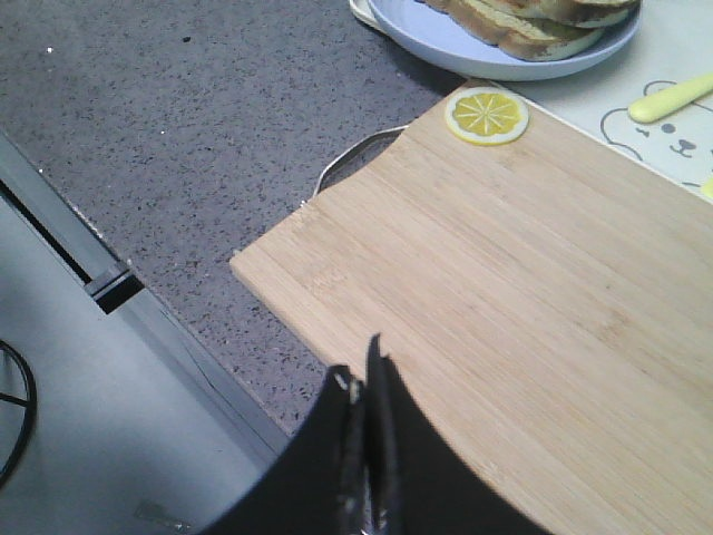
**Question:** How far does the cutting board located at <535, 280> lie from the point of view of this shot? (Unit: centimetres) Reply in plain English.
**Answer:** The estimated depth of the cutting board located at <535, 280> from the camera is 31.6 centimetres.

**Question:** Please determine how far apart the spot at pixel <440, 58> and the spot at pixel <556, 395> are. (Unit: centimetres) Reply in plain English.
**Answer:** The straight-line distance between the spot at pixel <440, 58> and the spot at pixel <556, 395> is 24.8 centimetres.

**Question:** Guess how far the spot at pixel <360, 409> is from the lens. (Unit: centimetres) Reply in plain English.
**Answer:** From the viewpoint of this photo, the spot at pixel <360, 409> is 9.3 centimetres away.

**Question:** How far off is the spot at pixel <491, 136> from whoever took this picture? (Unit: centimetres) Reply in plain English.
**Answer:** The range from the camera to the spot at pixel <491, 136> is 37.7 centimetres.

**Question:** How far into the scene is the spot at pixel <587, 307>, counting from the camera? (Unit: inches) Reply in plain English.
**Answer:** The camera is separated from the spot at pixel <587, 307> by 12.0 inches.

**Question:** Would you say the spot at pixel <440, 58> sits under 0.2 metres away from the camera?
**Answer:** no

